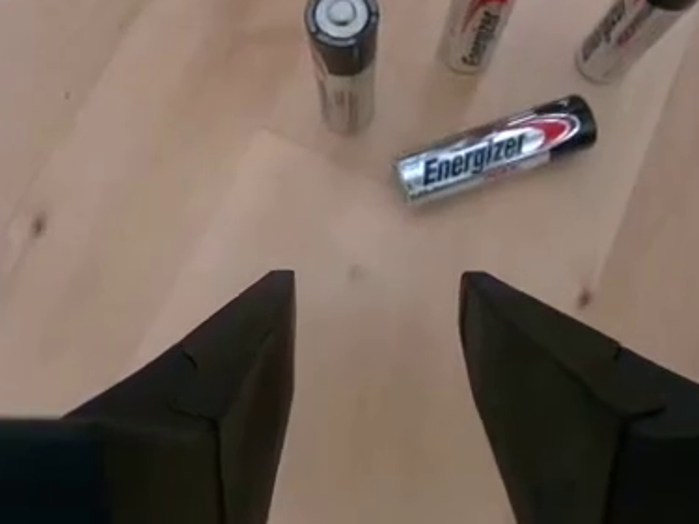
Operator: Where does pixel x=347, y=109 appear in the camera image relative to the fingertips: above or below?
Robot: above
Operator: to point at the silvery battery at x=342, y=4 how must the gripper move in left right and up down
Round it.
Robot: 0 inches to the left, then 2 inches up
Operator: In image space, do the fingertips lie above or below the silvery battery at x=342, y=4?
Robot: below
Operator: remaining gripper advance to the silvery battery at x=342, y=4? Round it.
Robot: 1 inch
